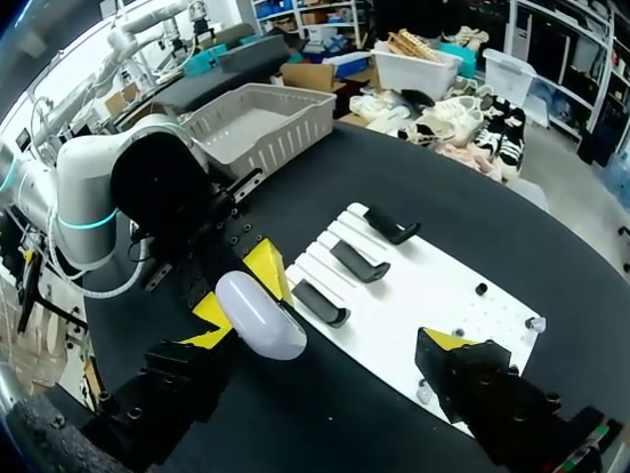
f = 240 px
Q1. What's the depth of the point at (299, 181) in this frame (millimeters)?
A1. 387 millimeters.

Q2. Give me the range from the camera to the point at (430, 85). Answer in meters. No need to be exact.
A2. 0.86 meters.

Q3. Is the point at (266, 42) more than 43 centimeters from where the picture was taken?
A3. Yes.

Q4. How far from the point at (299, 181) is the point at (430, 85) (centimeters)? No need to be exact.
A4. 96 centimeters.

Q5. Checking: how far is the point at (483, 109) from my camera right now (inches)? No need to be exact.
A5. 31 inches.

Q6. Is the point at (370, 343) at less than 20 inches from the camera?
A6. Yes.

